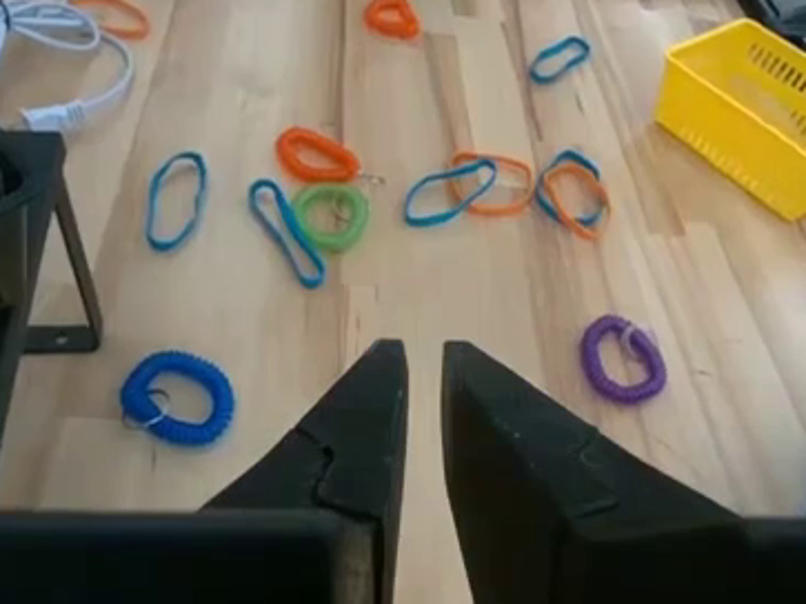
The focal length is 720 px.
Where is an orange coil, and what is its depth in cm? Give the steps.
Location: (298, 138)
Endpoints: (277, 140), (351, 176)
Size in pixels = √((351 − 277)² + (176 − 140)²) = 82 px
Real size ≈ 5.6 cm
Depth = focal length × real size / size in pixels = 720 × 5.6 / 82 = 49.2 cm
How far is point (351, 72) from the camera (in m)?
0.546
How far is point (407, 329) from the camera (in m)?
0.400
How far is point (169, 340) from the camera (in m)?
0.376
